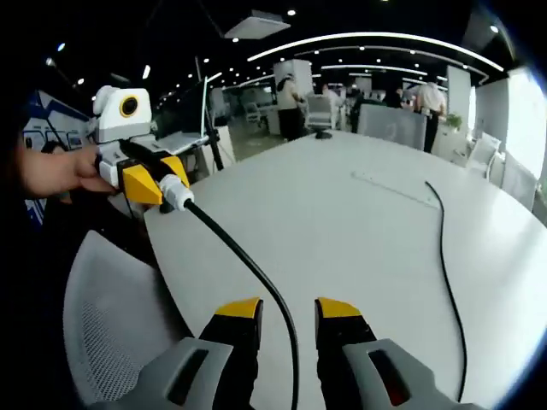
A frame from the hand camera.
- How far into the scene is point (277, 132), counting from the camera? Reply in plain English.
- Approximately 396.6 cm.
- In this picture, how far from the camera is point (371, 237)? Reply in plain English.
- Maybe 32.8 cm.
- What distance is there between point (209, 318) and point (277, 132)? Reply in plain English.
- Somewhere around 425.3 cm.
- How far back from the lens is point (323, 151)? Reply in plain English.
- About 76.5 cm.
